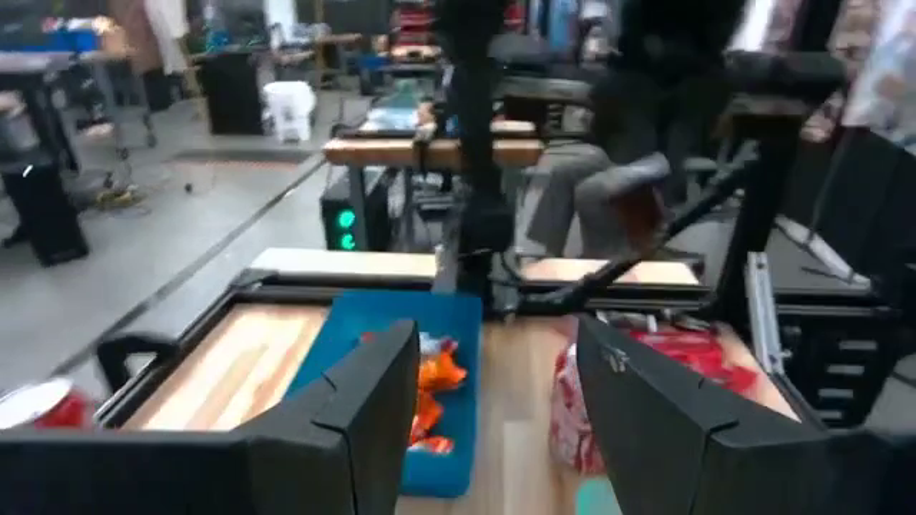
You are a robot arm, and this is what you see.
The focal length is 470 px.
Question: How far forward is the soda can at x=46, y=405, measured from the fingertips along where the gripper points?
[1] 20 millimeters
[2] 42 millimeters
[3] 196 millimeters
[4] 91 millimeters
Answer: [3] 196 millimeters

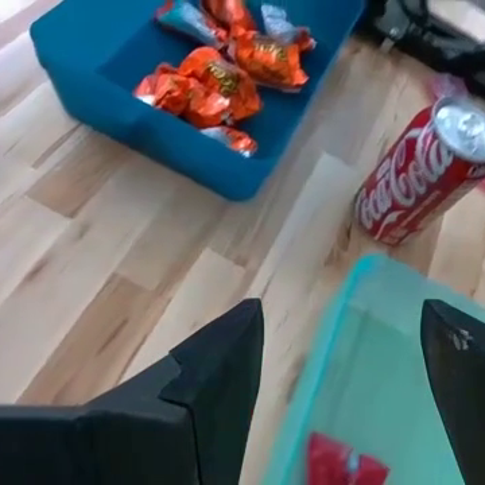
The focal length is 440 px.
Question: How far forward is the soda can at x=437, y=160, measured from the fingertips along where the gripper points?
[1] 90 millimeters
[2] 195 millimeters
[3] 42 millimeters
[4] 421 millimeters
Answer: [2] 195 millimeters

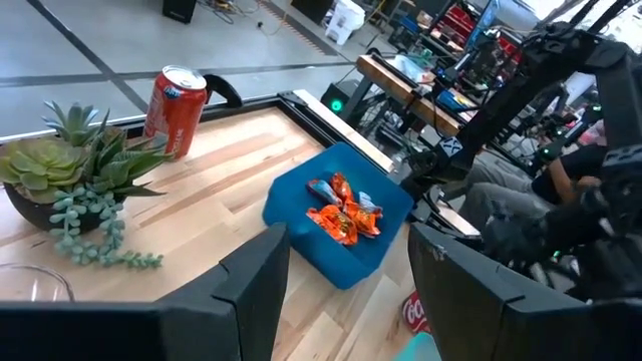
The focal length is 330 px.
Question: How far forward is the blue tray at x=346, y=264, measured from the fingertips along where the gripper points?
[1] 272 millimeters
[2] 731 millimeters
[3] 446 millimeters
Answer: [1] 272 millimeters

